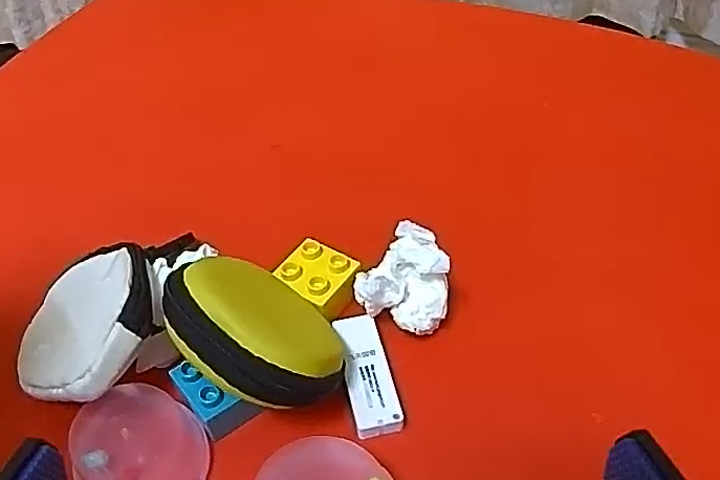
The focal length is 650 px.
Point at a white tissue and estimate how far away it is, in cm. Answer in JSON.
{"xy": [405, 285], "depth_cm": 28.3}
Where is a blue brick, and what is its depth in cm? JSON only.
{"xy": [213, 408], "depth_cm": 25.2}
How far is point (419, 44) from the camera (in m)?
0.48
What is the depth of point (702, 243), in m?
0.32
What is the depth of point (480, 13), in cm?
51.2
